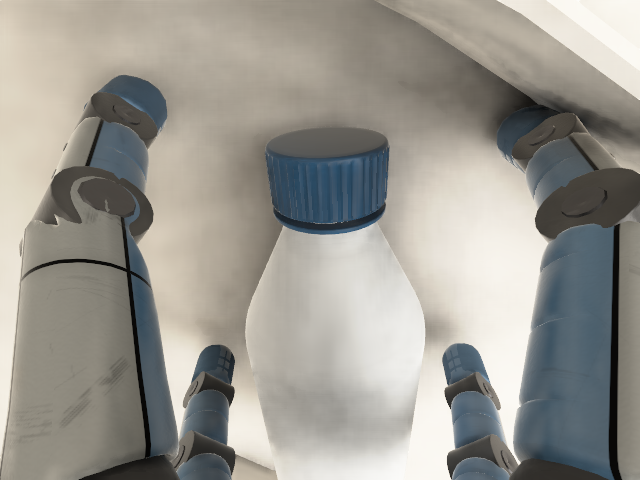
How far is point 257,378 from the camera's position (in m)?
0.122

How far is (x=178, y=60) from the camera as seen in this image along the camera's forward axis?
11.5 centimetres

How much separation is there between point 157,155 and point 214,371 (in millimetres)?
98

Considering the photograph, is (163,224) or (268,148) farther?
(163,224)

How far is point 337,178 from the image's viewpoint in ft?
0.282

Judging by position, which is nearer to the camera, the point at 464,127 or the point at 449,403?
the point at 464,127

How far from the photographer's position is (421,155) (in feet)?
0.424

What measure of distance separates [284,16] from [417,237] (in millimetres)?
100

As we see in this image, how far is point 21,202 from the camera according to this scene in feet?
0.494

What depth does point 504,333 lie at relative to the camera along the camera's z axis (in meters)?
0.182

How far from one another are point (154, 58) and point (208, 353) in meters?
0.127

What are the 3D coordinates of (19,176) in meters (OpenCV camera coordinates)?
(-0.128, -0.027, 0.144)

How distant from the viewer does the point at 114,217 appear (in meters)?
0.061

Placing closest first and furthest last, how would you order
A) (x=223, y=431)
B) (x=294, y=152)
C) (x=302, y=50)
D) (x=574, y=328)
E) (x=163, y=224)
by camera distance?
(x=574, y=328)
(x=294, y=152)
(x=302, y=50)
(x=223, y=431)
(x=163, y=224)

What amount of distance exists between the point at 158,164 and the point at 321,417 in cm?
11.5

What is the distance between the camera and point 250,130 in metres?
0.131

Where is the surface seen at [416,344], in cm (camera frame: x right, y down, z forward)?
(3.3, 3.5, 11.4)

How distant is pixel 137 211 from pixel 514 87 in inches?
4.53

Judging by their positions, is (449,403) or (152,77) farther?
(449,403)

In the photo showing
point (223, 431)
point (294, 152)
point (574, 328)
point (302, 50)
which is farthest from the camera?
point (223, 431)

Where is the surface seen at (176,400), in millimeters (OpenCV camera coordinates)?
(-95, 106, 223)

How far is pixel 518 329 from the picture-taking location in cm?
18.1
